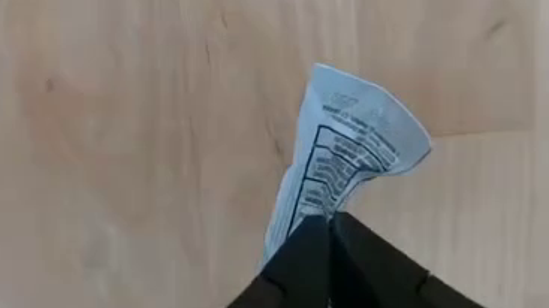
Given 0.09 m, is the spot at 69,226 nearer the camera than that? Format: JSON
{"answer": false}

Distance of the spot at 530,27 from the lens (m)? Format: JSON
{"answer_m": 0.128}

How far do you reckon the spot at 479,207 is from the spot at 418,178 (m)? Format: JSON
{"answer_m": 0.020}

